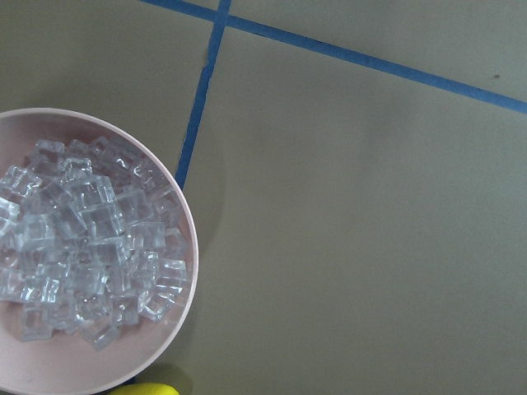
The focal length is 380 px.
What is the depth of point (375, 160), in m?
0.360
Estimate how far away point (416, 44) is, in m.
0.351
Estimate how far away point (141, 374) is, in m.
0.367
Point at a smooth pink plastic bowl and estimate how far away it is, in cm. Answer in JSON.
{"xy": [61, 365], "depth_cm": 29.7}
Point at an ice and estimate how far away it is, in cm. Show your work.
Pixel: (125, 314)
Endpoints: (112, 310), (137, 310)
Apparent size = 137 - 112 = 25 px
Real size: about 2.1 cm
Distance = focal length * real size / apparent size = 380 * 2.1 / 25 = 31.9 cm
